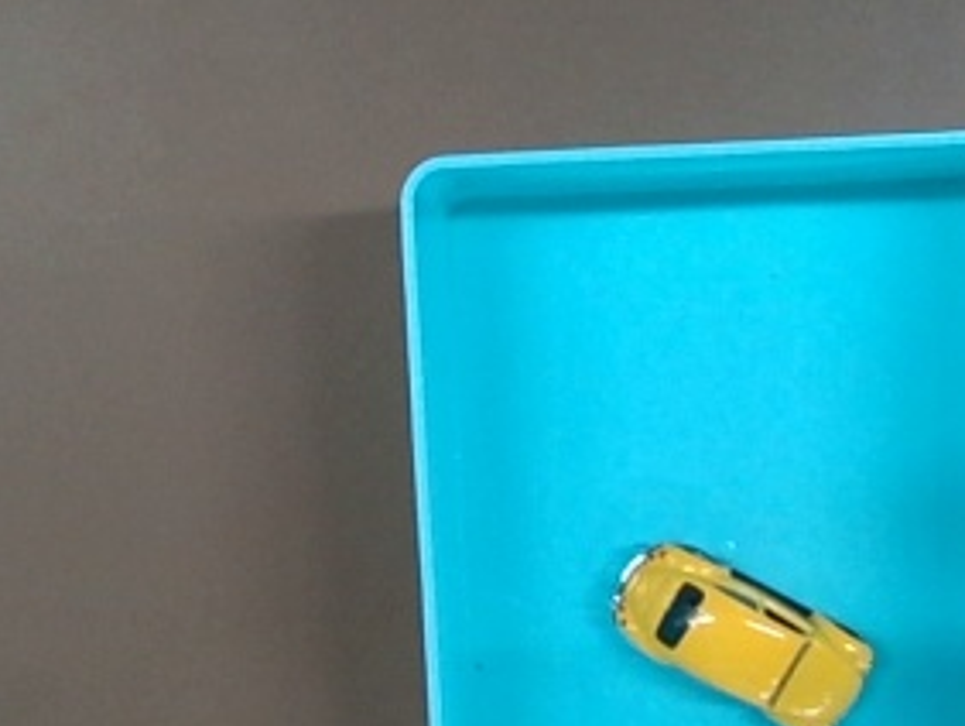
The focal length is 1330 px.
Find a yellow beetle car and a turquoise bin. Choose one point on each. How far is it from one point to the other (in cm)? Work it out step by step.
Yellow beetle car: pixel (696, 618), depth ≈ 52.2 cm
Turquoise bin: pixel (833, 364), depth ≈ 54.1 cm
Gap in the image plane ≈ 11.7 cm
Depth gap = 54.1 - 52.2 = 1.9 cm
Total distance = √(gap in the image plane² + depth gap²) = √(11.7² + 1.9²) = 11.9 cm
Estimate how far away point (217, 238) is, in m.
0.540
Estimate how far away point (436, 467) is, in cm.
47.5
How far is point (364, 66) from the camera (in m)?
0.530
